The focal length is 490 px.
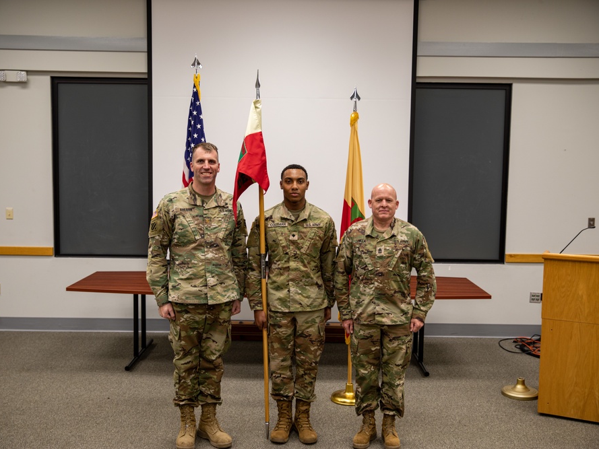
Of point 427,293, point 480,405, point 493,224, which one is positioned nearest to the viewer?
point 427,293

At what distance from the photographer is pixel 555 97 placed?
4.64m

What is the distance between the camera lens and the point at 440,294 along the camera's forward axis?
149 inches

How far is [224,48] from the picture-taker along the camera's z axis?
4.37m

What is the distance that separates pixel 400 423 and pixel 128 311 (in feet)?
9.46

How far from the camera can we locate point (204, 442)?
2768mm

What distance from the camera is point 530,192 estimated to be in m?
4.71

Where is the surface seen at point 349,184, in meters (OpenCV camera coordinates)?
(0.36, -0.29, 3.54)

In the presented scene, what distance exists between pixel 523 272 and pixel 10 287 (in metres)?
4.93

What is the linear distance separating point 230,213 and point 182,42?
2.34m

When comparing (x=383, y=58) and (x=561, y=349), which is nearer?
(x=561, y=349)

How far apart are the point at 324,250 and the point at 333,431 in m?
1.07

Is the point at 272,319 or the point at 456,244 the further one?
the point at 456,244

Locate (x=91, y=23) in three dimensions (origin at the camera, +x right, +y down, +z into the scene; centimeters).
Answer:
(-191, -185, 453)

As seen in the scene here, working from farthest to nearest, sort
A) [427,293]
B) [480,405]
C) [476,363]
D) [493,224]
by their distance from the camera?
[493,224]
[476,363]
[480,405]
[427,293]

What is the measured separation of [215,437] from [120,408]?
84 cm

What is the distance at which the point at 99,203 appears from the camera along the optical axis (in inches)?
189

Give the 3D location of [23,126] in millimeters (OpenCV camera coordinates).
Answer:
(-2603, -927, 4636)

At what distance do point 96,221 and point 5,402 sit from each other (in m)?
1.99

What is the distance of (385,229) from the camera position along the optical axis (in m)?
2.67

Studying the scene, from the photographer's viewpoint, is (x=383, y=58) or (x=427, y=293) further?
(x=383, y=58)

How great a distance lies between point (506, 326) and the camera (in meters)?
4.78

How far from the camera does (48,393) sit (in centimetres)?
336
